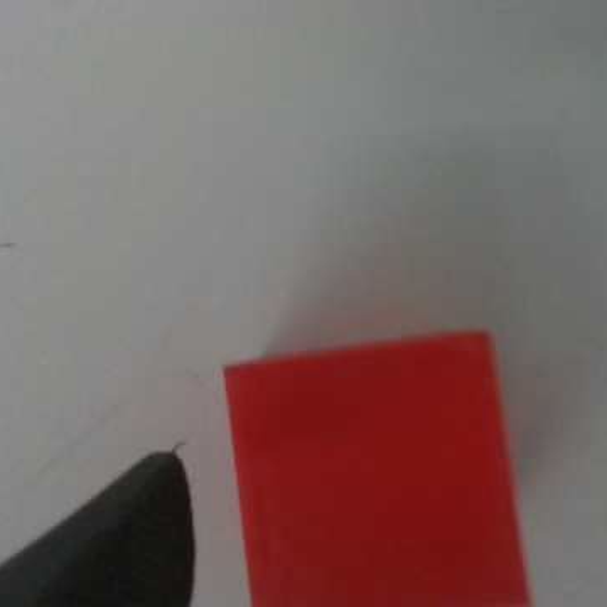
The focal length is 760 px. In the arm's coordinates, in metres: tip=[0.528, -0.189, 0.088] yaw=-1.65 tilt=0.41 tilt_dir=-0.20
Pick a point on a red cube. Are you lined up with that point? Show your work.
Red cube: pixel (371, 464)
Where the gripper would land: (421, 457)
Error right in the picture ≈ -0.010 m
Error up in the picture ≈ 0.000 m
Picture right, in the arm's axes = (cos(yaw), sin(yaw)) = (cos(-1.65), sin(-1.65)) = (-0.079, -0.997)
Picture up, in the arm's axes = (-sin(yaw), cos(yaw)) = (0.997, -0.079)
Move = error right × picture right + error up × picture up = -0.010 × (-0.079, -0.997) + 0.000 × (0.997, -0.079) = (0.001, 0.010) m
Target = tip + move = (0.528, -0.189) + (0.001, 0.010) = (0.529, -0.179) m
Length of the move = √(0.001² + 0.010²) = 0.010 m
Lined up (within 0.02 m)? 0.010 < 0.02, so yes
